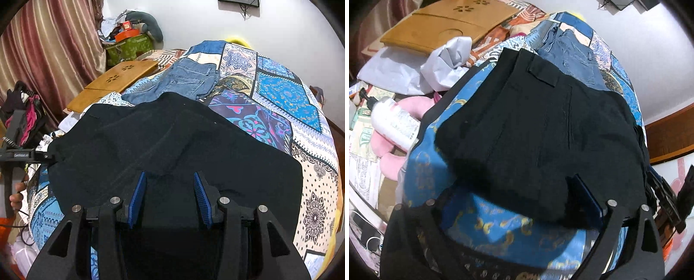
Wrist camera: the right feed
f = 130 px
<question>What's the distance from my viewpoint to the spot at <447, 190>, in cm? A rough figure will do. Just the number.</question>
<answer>8</answer>
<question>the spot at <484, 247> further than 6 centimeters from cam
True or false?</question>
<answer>True.</answer>
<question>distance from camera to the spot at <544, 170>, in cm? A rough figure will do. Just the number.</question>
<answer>11</answer>
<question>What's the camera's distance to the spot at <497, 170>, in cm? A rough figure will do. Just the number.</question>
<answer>10</answer>
